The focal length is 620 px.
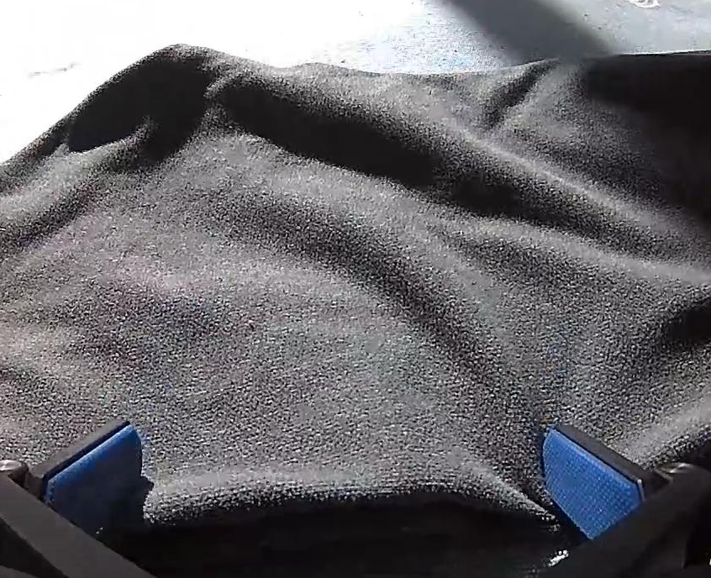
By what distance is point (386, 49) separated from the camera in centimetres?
26.8

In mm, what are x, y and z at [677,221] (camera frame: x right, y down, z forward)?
(98, -20, 171)

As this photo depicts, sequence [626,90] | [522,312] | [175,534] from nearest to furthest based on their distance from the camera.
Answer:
[175,534] < [522,312] < [626,90]

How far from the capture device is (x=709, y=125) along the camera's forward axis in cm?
18.5

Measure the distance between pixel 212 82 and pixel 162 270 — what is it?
8.2cm

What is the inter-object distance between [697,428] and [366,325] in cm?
8.7

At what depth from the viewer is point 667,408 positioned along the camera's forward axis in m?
0.136

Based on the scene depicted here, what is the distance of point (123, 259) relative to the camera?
7.26 inches

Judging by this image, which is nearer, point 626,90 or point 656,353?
point 656,353

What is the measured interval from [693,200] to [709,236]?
0.015 metres

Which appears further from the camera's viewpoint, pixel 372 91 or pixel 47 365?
pixel 372 91

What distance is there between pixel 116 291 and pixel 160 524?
0.253 feet

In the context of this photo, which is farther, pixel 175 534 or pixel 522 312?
pixel 522 312

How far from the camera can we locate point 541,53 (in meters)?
0.257

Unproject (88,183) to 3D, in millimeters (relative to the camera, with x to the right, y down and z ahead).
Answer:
(-93, -37, 204)

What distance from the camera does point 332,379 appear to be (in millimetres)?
152

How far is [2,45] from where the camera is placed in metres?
0.352

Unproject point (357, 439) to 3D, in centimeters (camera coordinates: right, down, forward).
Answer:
(0.1, 3.4, 14.1)

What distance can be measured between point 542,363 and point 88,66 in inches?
11.10

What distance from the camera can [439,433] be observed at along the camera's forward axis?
0.460 feet

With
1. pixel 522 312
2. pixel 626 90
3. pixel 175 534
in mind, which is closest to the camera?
pixel 175 534

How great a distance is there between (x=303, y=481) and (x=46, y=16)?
393 mm

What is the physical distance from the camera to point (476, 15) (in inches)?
11.28
